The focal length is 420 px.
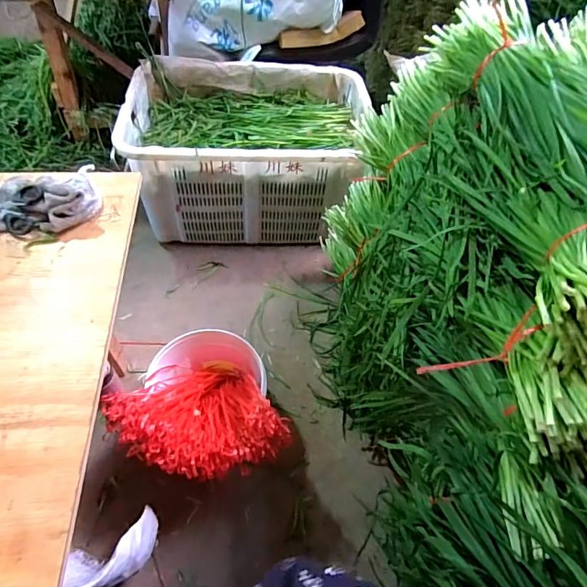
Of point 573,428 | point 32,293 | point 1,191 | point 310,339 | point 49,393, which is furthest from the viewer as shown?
point 310,339

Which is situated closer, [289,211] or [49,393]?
[49,393]

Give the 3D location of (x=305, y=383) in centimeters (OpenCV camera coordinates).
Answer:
(2.9, 22.4, 106.3)

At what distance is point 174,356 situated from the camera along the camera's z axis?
3.084 ft

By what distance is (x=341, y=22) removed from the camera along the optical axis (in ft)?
4.323

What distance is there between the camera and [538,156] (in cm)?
49.2

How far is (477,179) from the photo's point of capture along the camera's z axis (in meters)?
0.574

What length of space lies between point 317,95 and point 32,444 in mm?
1301

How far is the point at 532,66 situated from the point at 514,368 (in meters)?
0.389

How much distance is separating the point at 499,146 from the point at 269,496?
2.537ft

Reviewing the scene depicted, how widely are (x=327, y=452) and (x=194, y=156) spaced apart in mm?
779

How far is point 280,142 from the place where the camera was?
3.862ft

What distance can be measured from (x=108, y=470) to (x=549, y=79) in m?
1.016

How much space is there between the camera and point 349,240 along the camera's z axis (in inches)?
37.37

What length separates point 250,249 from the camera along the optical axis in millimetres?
1358

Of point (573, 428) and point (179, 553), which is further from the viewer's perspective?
point (179, 553)

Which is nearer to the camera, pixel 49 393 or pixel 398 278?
pixel 49 393

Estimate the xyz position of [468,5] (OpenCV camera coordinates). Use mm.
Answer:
(256, -422, 610)

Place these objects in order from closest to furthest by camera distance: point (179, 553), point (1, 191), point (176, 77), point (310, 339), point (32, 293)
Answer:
point (32, 293) → point (1, 191) → point (179, 553) → point (310, 339) → point (176, 77)

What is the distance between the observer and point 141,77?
1.270 m

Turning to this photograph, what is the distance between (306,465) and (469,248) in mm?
627

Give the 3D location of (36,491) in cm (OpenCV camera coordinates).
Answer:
(-24.5, 18.9, 40.5)

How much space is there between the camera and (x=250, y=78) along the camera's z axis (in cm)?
135.3
